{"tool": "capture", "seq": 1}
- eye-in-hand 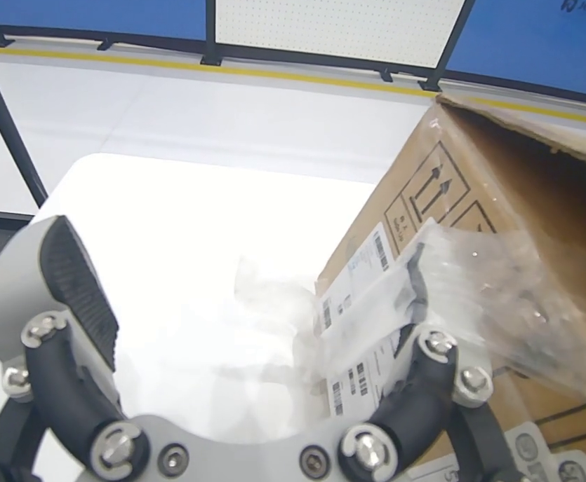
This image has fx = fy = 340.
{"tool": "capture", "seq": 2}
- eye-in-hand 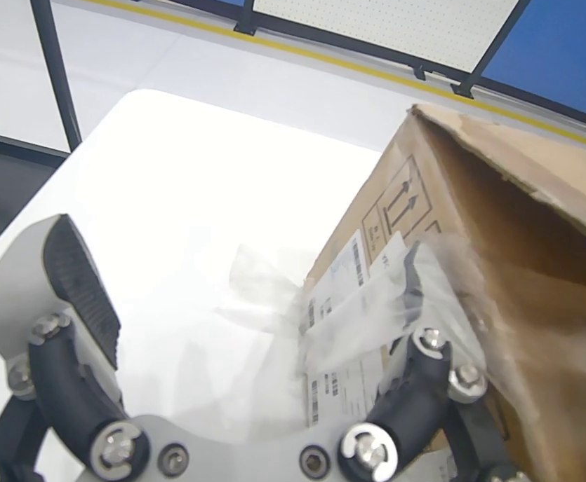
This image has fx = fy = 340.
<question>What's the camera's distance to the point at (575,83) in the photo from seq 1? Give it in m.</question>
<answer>2.26</answer>
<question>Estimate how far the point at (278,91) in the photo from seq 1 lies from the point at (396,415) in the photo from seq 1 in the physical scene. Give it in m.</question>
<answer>2.14</answer>
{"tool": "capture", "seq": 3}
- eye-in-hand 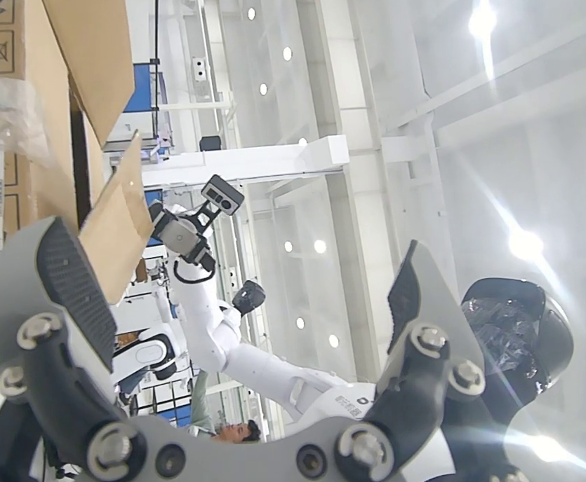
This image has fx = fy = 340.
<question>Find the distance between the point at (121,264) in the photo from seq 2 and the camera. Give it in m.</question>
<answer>0.25</answer>
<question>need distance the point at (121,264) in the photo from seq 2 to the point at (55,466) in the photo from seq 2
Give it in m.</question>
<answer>0.14</answer>
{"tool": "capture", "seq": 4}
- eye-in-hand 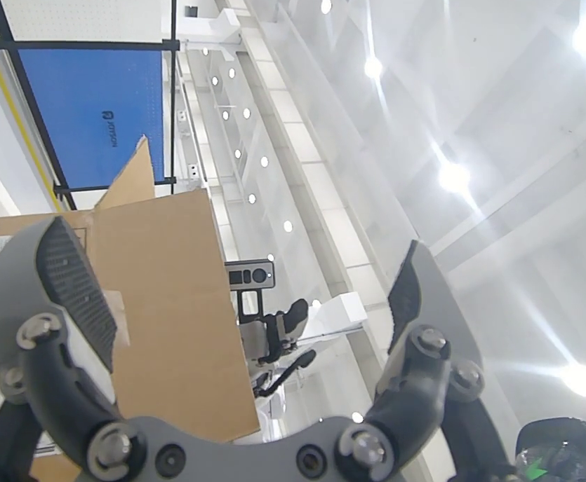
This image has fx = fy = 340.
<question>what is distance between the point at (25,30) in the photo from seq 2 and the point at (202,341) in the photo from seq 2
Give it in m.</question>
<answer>2.12</answer>
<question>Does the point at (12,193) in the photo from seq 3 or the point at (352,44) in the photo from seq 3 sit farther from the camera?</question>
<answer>point at (352,44) in the photo from seq 3</answer>
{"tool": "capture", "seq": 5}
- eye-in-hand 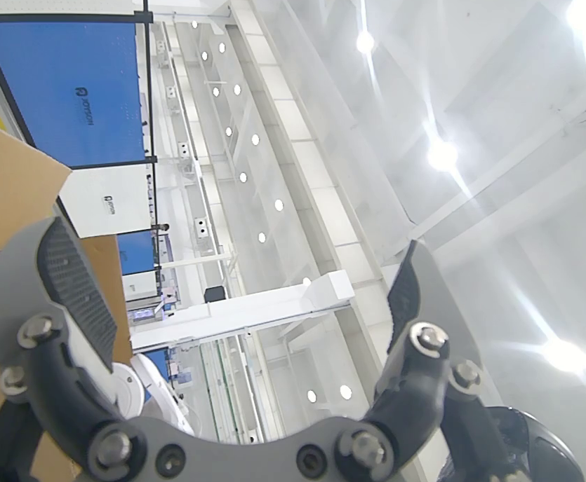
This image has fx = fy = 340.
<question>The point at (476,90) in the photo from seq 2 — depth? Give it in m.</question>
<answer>2.30</answer>
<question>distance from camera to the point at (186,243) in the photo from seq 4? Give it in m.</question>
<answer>0.32</answer>
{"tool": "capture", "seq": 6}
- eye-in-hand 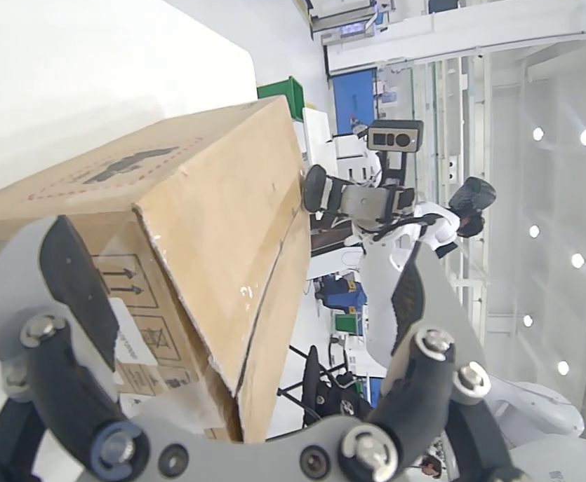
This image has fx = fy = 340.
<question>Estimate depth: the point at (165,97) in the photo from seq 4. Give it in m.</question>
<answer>2.46</answer>
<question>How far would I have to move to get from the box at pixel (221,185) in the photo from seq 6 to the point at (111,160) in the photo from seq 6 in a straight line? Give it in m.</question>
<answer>0.08</answer>
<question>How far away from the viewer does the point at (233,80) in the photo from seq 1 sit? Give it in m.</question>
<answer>2.00</answer>
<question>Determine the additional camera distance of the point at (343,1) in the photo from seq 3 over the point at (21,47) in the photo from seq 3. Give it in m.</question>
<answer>6.25</answer>
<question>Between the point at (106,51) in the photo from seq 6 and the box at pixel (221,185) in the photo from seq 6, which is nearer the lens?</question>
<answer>box at pixel (221,185) in the photo from seq 6</answer>
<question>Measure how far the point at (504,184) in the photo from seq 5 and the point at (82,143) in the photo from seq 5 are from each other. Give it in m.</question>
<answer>4.72</answer>
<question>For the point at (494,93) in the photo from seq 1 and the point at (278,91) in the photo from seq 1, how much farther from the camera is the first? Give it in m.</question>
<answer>0.35</answer>
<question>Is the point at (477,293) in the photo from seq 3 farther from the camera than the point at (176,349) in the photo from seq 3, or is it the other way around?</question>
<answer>point at (176,349) in the photo from seq 3</answer>
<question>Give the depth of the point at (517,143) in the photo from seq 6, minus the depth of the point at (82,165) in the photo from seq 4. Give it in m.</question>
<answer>3.36</answer>
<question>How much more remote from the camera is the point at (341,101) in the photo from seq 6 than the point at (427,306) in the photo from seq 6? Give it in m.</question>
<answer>6.33</answer>
